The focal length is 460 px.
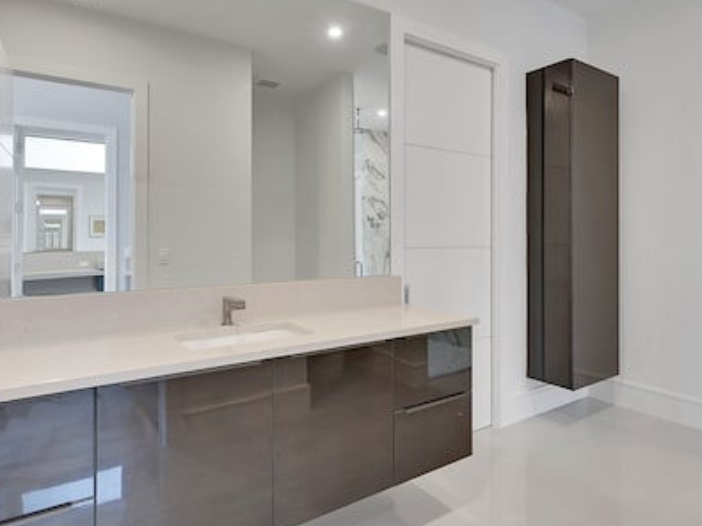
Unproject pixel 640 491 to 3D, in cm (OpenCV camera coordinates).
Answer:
(143, 111, 227)

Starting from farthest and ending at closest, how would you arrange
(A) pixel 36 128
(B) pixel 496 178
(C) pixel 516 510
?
(B) pixel 496 178
(C) pixel 516 510
(A) pixel 36 128

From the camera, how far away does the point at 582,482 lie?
2.36 m

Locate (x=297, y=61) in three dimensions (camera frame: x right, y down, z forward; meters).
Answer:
(-0.26, -0.99, 2.17)

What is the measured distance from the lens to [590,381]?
3097mm

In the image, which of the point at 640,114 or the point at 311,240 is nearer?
the point at 311,240

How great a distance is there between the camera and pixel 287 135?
2129 mm

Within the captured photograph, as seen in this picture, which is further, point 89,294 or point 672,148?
point 672,148

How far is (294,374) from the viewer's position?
5.12 feet

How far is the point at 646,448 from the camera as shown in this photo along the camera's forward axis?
107 inches

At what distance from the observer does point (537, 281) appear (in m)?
3.10

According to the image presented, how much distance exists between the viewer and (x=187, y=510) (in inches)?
55.0

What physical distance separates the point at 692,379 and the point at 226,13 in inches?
140

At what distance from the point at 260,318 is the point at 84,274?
710mm

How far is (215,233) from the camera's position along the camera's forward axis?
2005 mm

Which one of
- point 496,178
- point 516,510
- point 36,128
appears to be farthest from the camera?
point 496,178

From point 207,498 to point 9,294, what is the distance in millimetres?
982

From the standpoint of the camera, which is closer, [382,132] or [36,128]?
[36,128]

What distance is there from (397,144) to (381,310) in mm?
910

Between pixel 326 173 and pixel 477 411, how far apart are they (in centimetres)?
185

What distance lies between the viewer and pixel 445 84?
271cm

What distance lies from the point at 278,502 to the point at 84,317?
960 mm

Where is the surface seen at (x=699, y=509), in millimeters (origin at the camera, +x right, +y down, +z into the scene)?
(1604, 1123, 2114)
